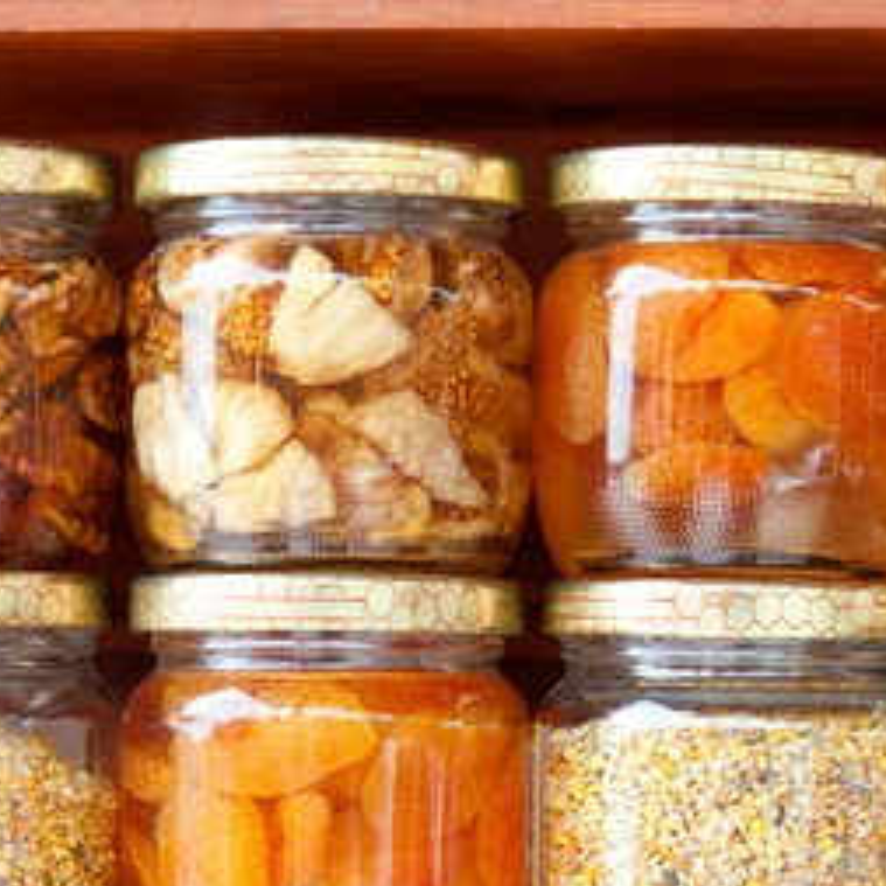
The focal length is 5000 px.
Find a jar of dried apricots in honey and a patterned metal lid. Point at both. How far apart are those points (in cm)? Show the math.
Jar of dried apricots in honey: pixel (740, 365), depth ≈ 106.2 cm
Patterned metal lid: pixel (327, 169), depth ≈ 106.9 cm
Offset across the image ≈ 9.8 cm
Depth offset = 106.9 − 106.2 = 0.7 cm
Total distance = √(offset across the image² + depth offset²) = √(9.8² + 0.7²) = 9.8 cm
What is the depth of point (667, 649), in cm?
107.9
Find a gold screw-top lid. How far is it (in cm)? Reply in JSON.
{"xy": [747, 176], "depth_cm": 106.7}
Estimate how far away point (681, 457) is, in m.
1.065
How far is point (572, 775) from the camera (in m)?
1.076
